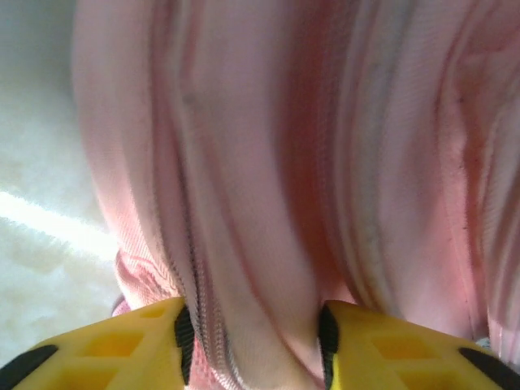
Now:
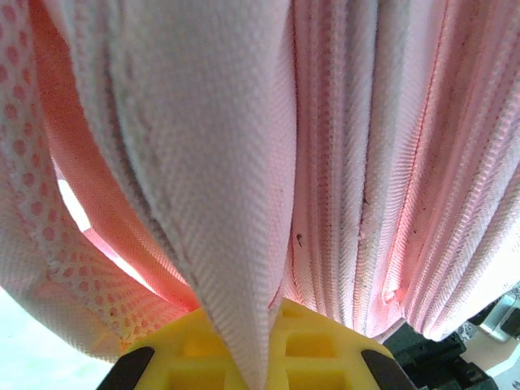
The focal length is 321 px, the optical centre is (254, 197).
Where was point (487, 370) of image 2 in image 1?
out of view
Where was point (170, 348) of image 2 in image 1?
on the gripper
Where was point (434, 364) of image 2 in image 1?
out of view
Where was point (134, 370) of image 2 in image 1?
on the gripper
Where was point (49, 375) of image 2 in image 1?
out of view
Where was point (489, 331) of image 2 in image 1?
out of view
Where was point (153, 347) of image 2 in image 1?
on the gripper
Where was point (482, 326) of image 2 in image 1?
out of view
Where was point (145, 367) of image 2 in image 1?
on the gripper
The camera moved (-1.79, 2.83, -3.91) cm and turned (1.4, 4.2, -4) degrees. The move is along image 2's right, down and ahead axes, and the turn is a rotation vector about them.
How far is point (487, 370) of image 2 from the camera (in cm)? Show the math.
In image 1: out of view, so can't triangulate
Estimated depth ~ 24.7 cm
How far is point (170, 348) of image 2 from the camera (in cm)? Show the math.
In image 1: it moves with the camera, so can't triangulate
Estimated depth ~ 6.4 cm
